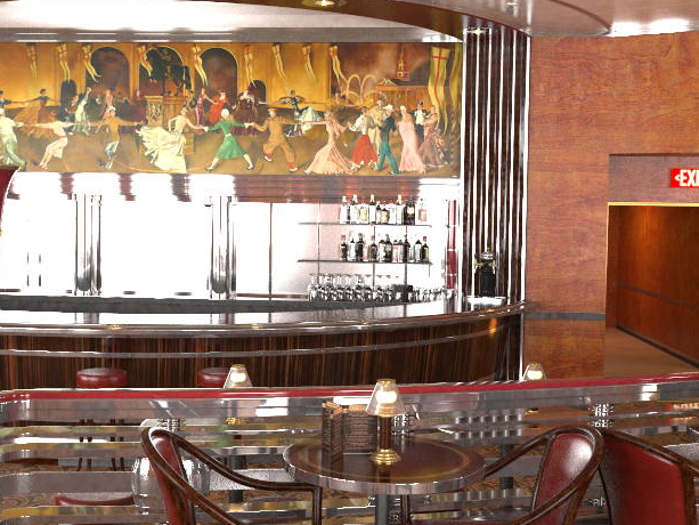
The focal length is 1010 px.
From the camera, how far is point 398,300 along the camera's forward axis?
10.0m

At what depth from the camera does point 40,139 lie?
401 inches

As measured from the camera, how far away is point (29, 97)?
10.2 metres

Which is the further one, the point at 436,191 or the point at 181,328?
the point at 436,191

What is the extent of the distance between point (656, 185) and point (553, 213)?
3.95ft

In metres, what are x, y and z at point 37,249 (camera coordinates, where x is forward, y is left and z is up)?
(10.46, 3.29, 0.14)

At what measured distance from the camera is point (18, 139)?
10195 millimetres

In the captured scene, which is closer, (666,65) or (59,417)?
(59,417)

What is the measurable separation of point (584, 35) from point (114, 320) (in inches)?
208

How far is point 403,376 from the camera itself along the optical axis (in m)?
8.30

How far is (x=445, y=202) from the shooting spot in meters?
10.3

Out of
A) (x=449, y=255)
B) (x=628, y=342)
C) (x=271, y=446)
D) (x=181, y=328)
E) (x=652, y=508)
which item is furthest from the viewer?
(x=628, y=342)

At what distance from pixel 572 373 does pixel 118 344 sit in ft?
15.3

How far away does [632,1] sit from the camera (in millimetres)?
8342

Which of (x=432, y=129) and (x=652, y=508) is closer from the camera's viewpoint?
(x=652, y=508)

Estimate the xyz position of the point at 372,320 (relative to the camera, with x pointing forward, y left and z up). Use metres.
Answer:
(7.85, -0.17, -0.44)

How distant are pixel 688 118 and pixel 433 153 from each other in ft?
7.77

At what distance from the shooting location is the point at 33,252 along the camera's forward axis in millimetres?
10468

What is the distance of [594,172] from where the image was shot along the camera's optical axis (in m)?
9.82

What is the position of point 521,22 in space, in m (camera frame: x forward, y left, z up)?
(9.27, -1.56, 2.18)

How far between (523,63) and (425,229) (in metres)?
1.90

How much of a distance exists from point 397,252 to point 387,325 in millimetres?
2403

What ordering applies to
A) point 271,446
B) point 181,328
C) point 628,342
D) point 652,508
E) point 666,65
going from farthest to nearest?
1. point 628,342
2. point 666,65
3. point 181,328
4. point 271,446
5. point 652,508
